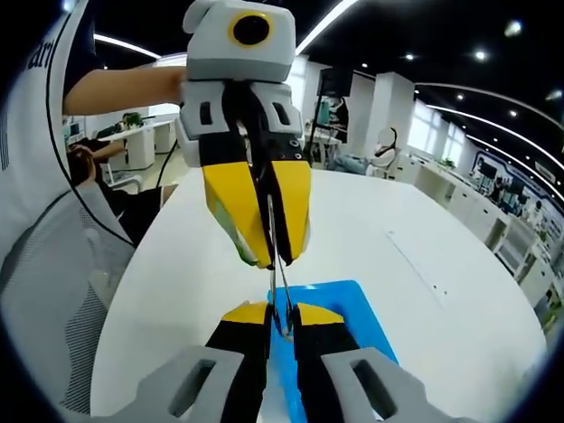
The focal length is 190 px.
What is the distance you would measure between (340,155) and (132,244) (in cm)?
236.9

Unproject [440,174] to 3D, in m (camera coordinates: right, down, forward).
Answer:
(2.321, -0.563, 2.061)

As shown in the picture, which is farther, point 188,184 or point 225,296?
point 188,184

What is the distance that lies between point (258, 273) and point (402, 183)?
1.001 m

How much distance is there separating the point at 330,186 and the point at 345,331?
0.646 metres

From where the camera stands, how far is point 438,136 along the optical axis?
380.7 cm

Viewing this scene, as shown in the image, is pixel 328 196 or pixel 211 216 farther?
pixel 328 196

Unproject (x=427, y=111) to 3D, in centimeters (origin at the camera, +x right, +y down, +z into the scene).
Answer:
(388.0, -274.2, 352.1)

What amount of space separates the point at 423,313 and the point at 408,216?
420 millimetres

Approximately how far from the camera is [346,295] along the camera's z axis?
0.234 m

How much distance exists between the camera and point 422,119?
3.624m

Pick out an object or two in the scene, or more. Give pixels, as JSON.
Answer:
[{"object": "tweezers", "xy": [278, 285]}]

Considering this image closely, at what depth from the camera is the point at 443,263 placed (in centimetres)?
35.4

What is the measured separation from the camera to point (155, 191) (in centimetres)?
80.5

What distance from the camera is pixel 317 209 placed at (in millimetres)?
510

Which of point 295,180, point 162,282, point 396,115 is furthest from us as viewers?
point 396,115

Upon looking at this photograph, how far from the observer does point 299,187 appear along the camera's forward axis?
0.294 feet

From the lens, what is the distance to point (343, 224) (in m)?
0.458
